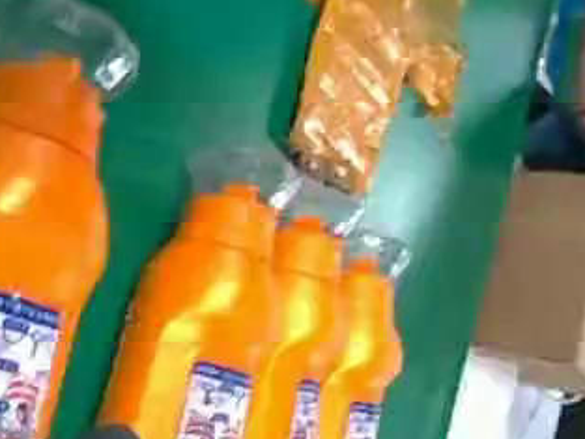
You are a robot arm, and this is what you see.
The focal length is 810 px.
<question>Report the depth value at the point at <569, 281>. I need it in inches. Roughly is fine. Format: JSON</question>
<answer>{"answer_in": 33}</answer>
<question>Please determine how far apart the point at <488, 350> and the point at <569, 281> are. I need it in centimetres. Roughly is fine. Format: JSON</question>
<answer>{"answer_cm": 11}</answer>
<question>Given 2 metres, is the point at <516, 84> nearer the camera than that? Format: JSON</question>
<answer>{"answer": true}</answer>
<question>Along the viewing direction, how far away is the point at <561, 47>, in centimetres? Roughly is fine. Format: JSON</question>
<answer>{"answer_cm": 98}</answer>
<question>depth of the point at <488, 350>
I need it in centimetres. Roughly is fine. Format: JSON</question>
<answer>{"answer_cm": 87}</answer>
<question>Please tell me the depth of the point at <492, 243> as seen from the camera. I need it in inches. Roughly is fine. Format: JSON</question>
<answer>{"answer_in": 35}</answer>
